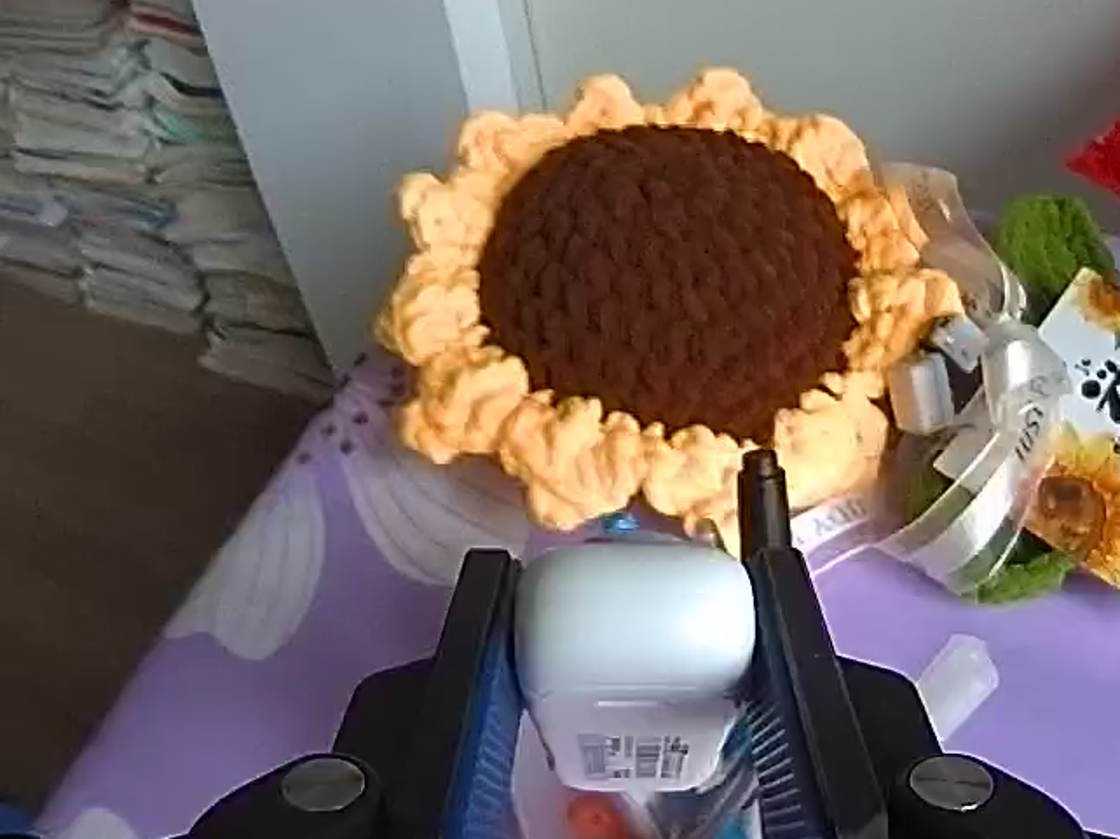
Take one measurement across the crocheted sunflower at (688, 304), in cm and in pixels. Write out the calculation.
Physical span ≈ 18.4 cm
Edge pixels: (402, 276), (926, 328)
Span in pixels = √((926 − 402)² + (328 − 276)²) = 527 px
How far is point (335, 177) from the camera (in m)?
0.822
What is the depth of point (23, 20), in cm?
99.0
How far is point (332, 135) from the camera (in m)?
0.792
